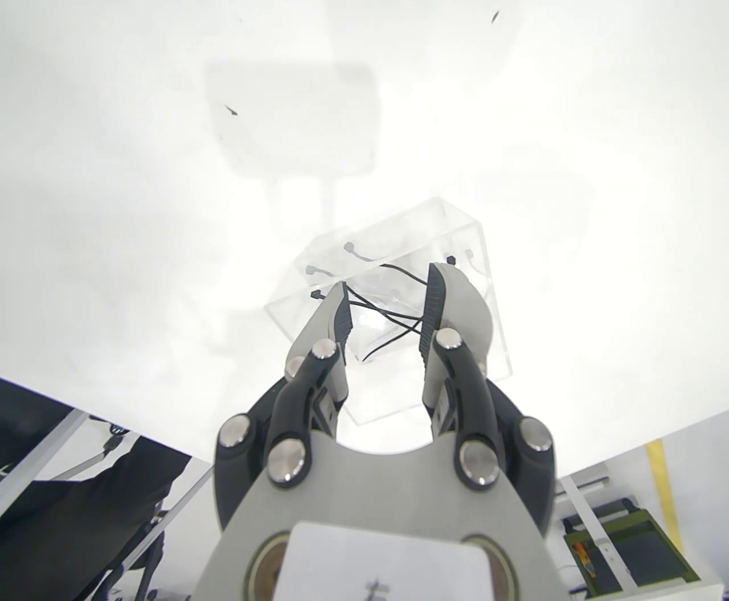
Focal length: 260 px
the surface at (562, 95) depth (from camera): 11.0 cm
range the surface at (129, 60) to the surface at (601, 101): 19.2 cm
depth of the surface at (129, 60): 9.5 cm
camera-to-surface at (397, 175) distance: 12.2 cm
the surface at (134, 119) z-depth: 10.4 cm
